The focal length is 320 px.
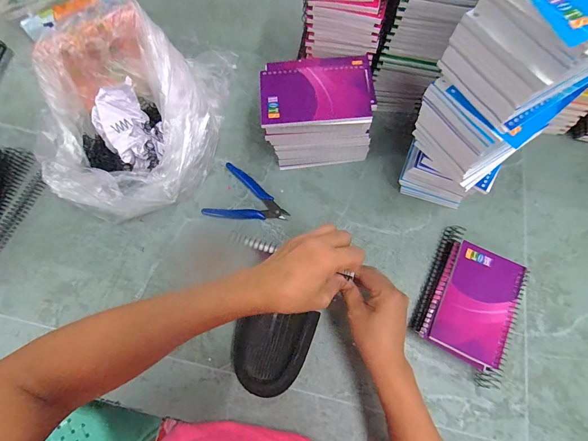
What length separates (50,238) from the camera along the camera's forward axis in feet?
1.51

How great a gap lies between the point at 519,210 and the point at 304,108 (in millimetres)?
339

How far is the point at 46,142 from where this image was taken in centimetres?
42.4

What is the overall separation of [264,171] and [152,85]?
0.648ft

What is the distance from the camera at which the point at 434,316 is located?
0.38m

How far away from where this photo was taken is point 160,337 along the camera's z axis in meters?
0.27

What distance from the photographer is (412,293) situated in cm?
41.7

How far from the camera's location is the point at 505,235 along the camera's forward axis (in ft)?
1.45

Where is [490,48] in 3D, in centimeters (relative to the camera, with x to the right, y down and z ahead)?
(14.9, -13.0, 24.1)

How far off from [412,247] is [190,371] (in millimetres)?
332

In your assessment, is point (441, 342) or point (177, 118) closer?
point (441, 342)

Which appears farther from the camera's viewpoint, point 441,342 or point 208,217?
point 208,217

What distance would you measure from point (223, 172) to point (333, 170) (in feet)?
0.55

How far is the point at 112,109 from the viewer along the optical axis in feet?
1.43

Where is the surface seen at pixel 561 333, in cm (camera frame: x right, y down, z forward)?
(33.4, 14.1, 39.7)

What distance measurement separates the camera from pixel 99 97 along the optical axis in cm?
42.5

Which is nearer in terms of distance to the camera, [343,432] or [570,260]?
[343,432]

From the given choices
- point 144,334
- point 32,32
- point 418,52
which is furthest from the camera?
point 32,32

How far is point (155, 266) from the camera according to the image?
0.45 metres

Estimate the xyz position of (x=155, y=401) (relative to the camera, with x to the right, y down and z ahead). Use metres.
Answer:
(-0.167, 0.218, 0.384)

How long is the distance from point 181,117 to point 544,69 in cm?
37.9

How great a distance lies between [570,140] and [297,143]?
16.69 inches

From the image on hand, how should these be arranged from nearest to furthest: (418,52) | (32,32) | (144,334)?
(144,334) < (418,52) < (32,32)
